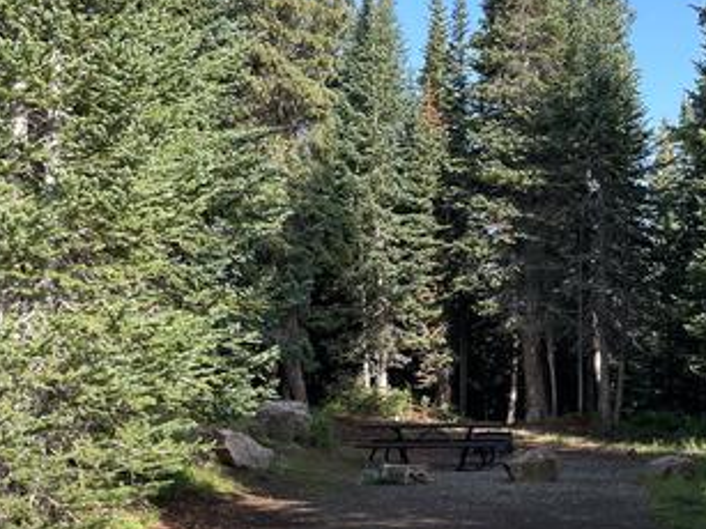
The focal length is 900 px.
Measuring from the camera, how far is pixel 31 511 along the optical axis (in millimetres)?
10570

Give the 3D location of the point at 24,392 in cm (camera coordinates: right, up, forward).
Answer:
(-338, -136, 1035)

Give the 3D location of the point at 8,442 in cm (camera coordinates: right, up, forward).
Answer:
(-353, -188, 1031)

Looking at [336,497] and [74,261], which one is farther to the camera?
[336,497]

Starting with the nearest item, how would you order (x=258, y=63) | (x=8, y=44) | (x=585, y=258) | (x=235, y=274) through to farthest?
(x=8, y=44) → (x=235, y=274) → (x=258, y=63) → (x=585, y=258)

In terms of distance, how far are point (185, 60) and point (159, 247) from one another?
2581 millimetres

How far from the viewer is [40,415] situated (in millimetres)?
10763

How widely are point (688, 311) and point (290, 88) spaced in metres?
14.5

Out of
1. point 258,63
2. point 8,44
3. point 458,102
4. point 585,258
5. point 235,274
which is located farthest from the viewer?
point 458,102

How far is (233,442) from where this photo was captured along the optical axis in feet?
64.2

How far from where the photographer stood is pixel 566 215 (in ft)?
110

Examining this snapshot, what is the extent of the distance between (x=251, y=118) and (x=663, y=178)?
66.6 ft

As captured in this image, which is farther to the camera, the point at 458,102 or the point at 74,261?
the point at 458,102

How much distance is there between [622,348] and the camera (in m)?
32.1

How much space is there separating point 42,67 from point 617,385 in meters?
26.5

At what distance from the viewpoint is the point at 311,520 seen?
48.8 feet

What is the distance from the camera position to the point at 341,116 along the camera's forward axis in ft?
118

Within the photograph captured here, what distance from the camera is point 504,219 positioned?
3475cm

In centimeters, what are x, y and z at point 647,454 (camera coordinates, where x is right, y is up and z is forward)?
(836, -543, 2464)

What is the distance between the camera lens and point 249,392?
44.1ft

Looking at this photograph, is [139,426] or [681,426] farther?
[681,426]

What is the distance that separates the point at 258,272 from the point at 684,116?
33.9 meters

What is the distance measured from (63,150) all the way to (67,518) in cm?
416
